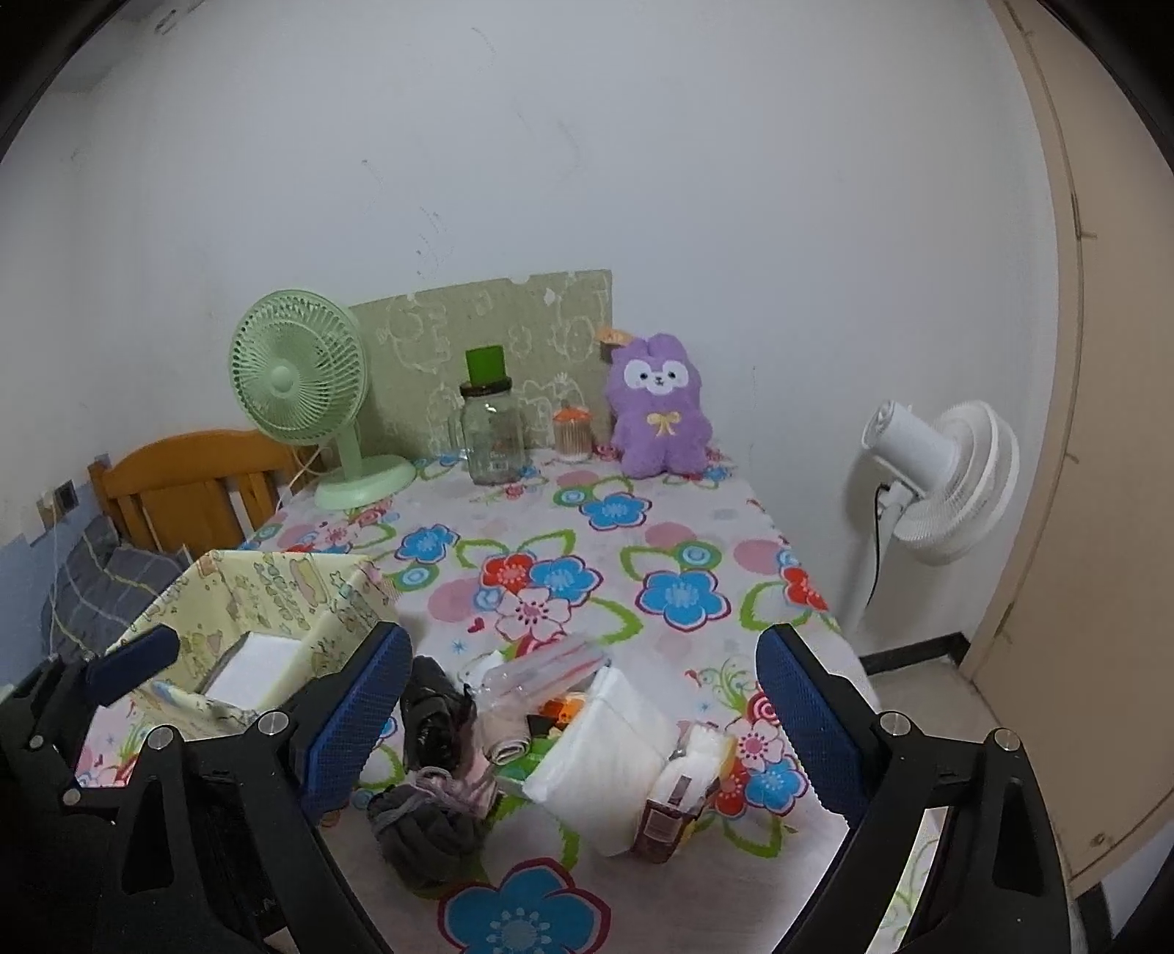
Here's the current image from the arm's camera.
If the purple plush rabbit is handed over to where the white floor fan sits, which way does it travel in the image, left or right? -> right
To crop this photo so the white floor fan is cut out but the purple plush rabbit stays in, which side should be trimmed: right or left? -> right
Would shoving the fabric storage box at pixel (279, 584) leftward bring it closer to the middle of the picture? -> no
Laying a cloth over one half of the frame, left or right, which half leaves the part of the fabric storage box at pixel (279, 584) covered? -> left
